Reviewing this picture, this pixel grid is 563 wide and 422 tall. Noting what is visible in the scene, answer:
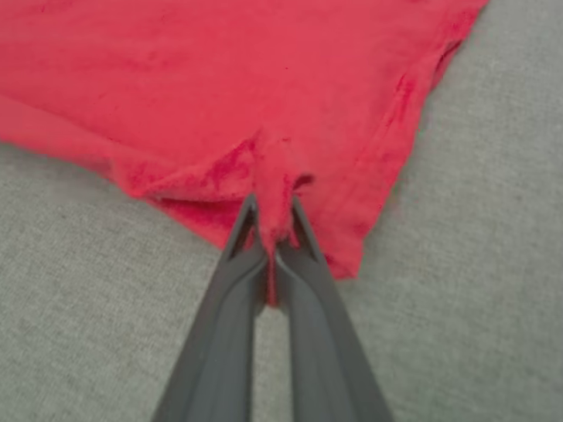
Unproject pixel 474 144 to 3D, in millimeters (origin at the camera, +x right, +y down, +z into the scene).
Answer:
(93, -33, 182)

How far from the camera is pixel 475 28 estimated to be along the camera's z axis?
224mm

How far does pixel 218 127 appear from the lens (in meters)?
0.19

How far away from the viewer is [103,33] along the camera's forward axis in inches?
8.68

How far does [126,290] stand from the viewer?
15.7 cm

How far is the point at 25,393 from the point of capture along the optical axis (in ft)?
0.48

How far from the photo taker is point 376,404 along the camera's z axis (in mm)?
58

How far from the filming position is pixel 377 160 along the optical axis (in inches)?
6.89

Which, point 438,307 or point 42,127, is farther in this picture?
point 42,127

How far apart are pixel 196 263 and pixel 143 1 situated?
18.6cm

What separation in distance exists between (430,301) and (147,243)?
0.12 metres

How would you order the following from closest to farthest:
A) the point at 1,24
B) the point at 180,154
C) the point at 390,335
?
the point at 390,335, the point at 180,154, the point at 1,24

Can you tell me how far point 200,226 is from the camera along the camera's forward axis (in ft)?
0.52

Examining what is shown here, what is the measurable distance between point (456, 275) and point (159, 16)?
22.2 centimetres

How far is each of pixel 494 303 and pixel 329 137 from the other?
0.10m

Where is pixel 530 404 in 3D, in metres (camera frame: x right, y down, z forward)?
(0.087, 0.068, 0.137)

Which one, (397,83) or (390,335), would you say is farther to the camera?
(397,83)

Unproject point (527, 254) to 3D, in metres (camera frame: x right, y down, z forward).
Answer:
(0.101, 0.018, 0.159)

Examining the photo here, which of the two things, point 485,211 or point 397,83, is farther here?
point 397,83

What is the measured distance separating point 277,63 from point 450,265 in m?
0.14

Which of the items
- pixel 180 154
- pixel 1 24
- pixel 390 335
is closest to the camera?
pixel 390 335

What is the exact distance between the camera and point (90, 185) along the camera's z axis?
0.18 m

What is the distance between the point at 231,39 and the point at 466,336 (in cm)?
19.2
